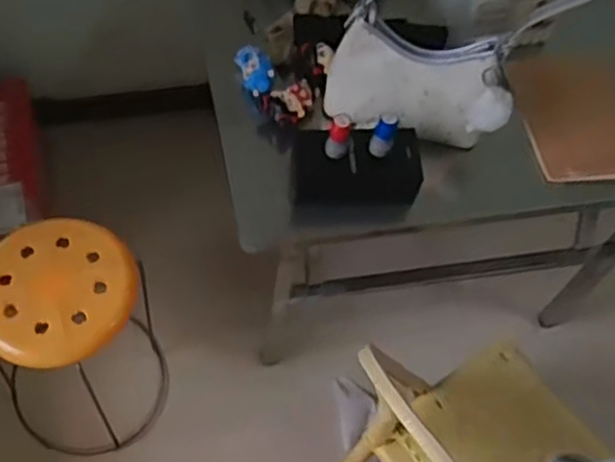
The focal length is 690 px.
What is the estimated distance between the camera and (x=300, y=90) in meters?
1.142

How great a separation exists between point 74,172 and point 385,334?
0.887 metres

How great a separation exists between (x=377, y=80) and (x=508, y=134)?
294mm

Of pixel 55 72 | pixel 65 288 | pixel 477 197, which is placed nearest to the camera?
pixel 65 288

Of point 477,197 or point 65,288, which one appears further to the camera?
point 477,197

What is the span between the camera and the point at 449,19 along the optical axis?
1262 millimetres

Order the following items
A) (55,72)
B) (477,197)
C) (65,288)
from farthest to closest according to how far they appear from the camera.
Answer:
1. (55,72)
2. (477,197)
3. (65,288)

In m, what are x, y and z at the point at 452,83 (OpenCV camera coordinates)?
(0.204, -0.211, 1.079)

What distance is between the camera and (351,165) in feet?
3.423

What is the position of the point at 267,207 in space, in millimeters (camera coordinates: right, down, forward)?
(-65, -36, 1085)

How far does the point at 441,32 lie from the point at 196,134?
680mm

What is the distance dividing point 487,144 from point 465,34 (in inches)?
7.31

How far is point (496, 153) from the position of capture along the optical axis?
1289 millimetres

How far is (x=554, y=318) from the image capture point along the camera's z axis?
1.477 meters

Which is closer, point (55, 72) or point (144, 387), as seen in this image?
point (144, 387)

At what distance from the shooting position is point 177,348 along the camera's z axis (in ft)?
4.747

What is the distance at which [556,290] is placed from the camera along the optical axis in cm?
145.3

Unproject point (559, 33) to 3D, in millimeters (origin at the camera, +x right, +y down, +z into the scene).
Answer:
(404, -321, 1257)

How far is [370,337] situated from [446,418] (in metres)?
0.375

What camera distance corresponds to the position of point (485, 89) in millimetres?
1061

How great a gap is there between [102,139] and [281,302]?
0.787m

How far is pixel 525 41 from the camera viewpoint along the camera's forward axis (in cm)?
131.6
